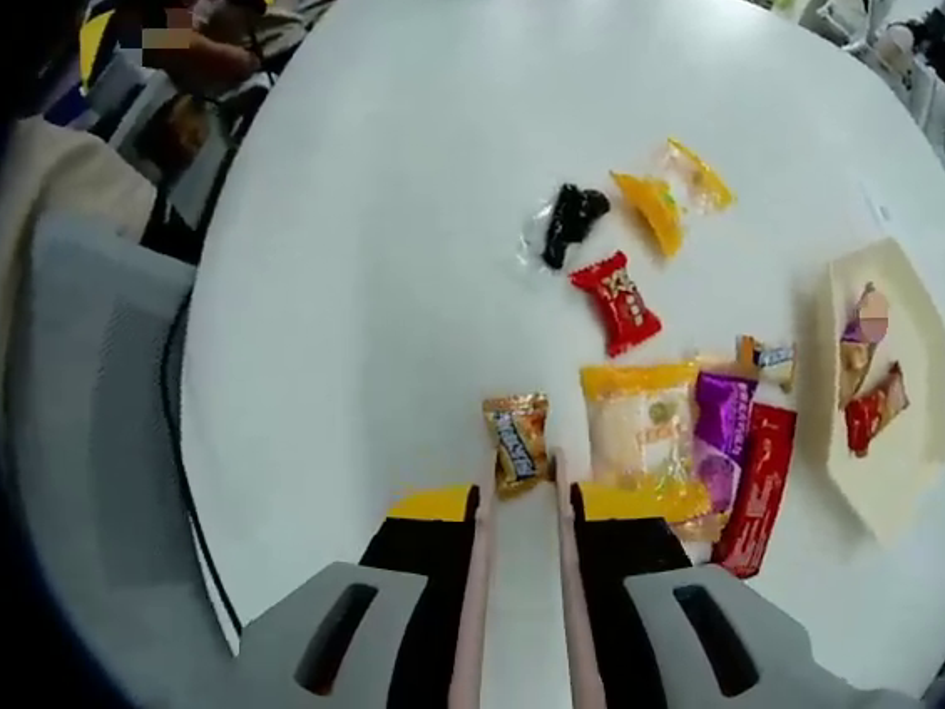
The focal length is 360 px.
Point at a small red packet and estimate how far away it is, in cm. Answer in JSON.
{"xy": [618, 300], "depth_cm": 15.4}
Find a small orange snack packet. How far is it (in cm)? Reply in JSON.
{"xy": [517, 438], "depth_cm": 14.2}
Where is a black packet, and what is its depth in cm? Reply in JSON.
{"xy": [567, 221], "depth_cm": 17.1}
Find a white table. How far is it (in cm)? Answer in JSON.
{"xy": [370, 208], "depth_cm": 18.2}
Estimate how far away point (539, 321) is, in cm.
16.4
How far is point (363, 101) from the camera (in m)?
0.214
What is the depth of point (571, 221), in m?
0.171
